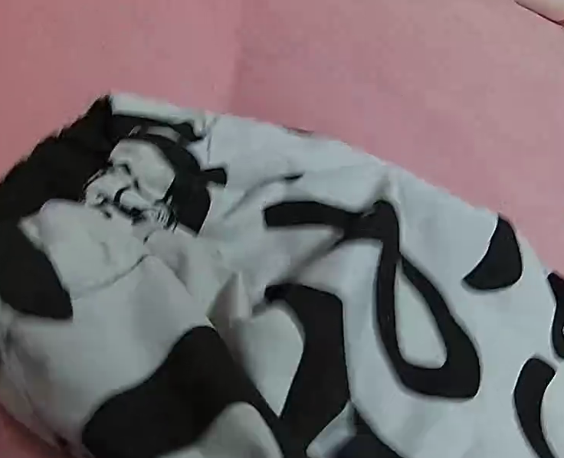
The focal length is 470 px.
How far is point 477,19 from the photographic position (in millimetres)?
398

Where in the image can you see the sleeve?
(303, 335)

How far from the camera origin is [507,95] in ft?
0.99

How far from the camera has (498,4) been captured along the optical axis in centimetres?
51.5

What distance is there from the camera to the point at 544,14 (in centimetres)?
72.9

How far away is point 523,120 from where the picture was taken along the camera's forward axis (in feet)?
0.94

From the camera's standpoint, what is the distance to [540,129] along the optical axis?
0.974ft
